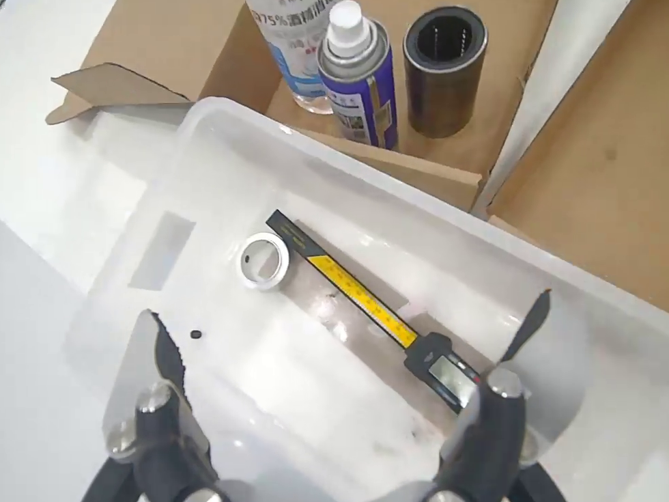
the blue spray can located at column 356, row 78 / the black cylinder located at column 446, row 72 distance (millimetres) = 57
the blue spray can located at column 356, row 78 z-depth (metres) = 0.181
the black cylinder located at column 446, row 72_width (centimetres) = 4.7
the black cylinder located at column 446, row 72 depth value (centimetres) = 19.1
